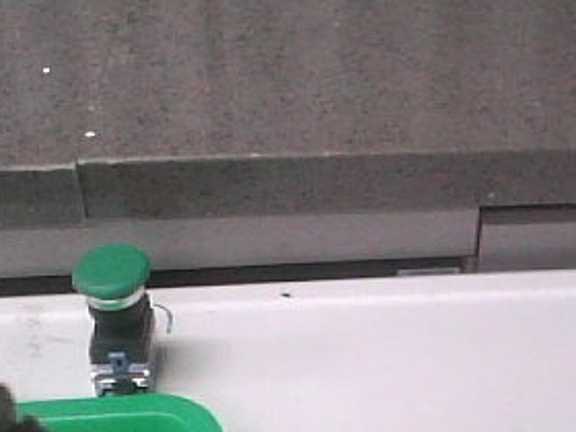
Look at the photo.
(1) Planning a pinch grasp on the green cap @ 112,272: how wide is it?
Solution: 3.8 cm
